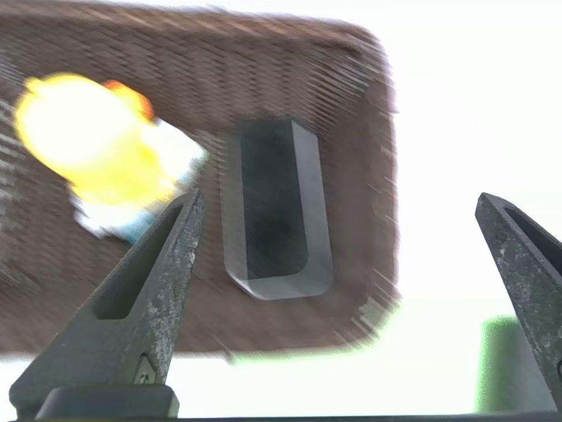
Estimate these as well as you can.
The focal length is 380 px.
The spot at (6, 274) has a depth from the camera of 279 mm.
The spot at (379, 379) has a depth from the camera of 270 mm.
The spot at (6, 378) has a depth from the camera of 281 mm.
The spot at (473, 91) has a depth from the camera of 346 mm.
